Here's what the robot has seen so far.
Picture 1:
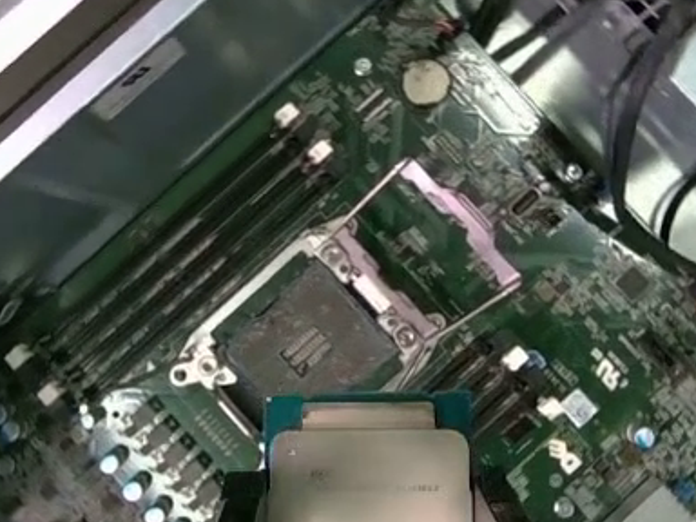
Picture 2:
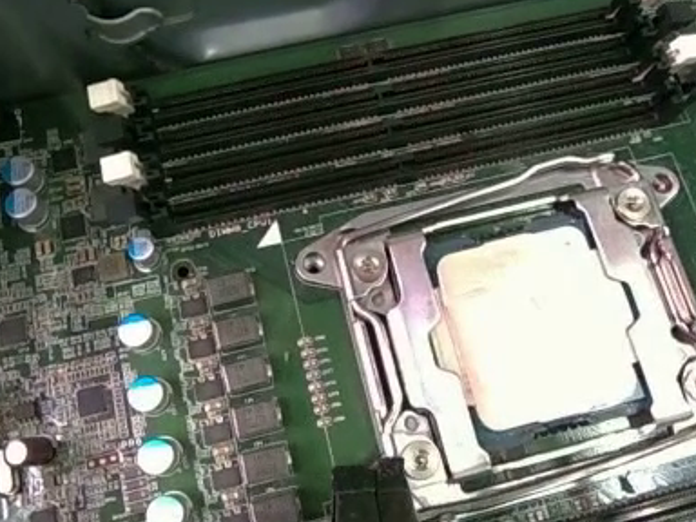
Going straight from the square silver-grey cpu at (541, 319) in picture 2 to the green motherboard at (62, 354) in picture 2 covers 0.114m.
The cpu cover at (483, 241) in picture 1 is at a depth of 0.308m.
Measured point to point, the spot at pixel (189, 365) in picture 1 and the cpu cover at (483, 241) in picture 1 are 0.134m apart.
